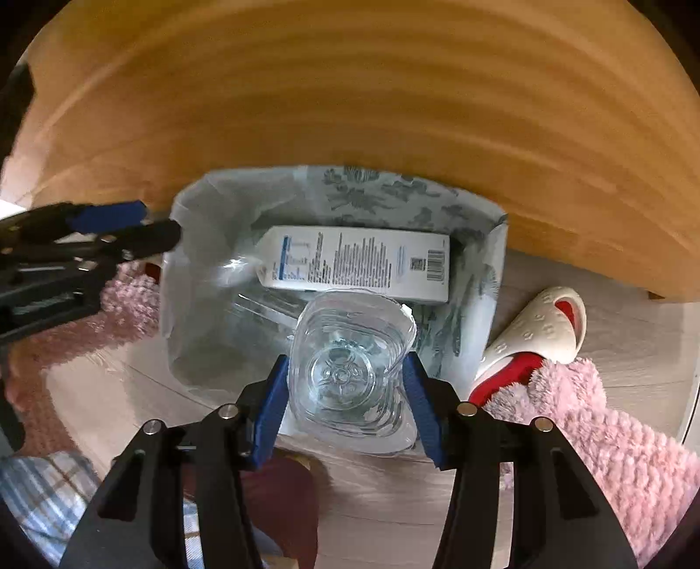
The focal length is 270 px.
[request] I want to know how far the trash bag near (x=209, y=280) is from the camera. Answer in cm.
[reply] Around 24.2 centimetres.
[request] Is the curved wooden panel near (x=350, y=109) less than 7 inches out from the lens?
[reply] yep
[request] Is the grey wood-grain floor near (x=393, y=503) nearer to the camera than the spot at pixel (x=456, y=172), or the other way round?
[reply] The spot at pixel (x=456, y=172).
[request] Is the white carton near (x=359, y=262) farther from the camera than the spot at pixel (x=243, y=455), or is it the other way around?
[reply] I'd go with the white carton near (x=359, y=262).
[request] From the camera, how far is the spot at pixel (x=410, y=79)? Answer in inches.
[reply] It's 3.2 inches away.
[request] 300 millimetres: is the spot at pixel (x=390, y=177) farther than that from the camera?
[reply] nope
